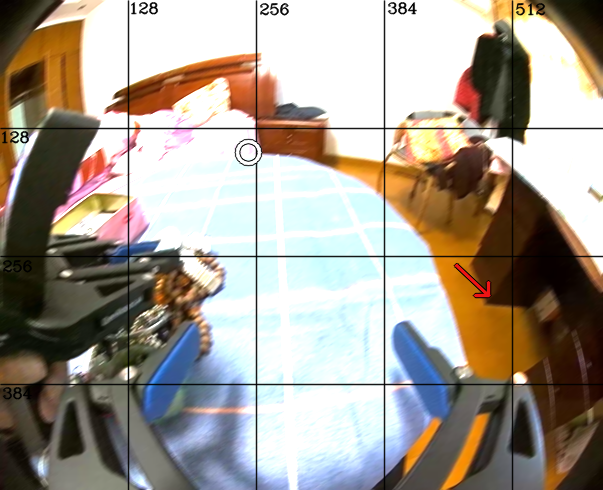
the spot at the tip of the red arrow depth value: 0.9 meters.
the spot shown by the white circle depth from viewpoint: 1.5 meters.
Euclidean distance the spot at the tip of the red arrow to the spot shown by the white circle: 1.7 meters.
